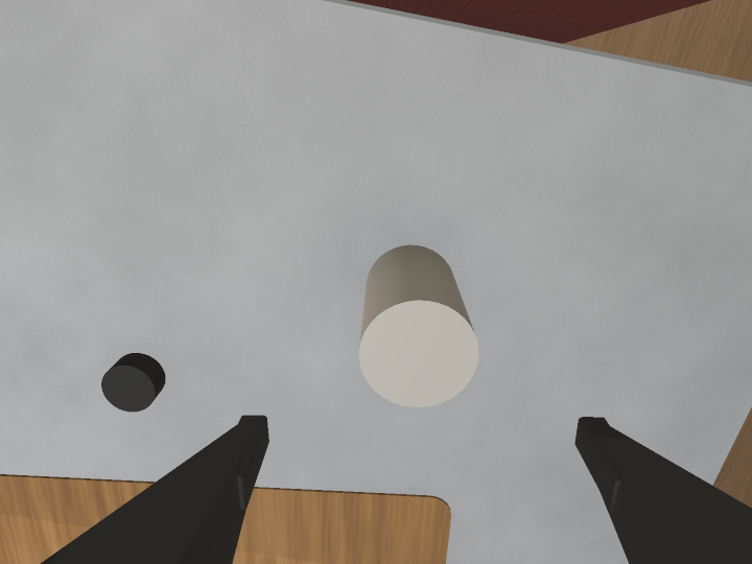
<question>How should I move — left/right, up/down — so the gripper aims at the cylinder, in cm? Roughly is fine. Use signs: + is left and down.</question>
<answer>(+0, -2)</answer>
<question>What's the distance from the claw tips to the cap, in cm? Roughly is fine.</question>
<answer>16</answer>
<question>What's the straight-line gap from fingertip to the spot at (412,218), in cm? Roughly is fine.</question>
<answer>11</answer>
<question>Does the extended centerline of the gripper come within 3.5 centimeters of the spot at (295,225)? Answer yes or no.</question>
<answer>No</answer>
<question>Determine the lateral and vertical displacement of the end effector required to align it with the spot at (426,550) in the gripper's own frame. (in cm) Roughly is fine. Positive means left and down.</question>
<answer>(-1, +15)</answer>
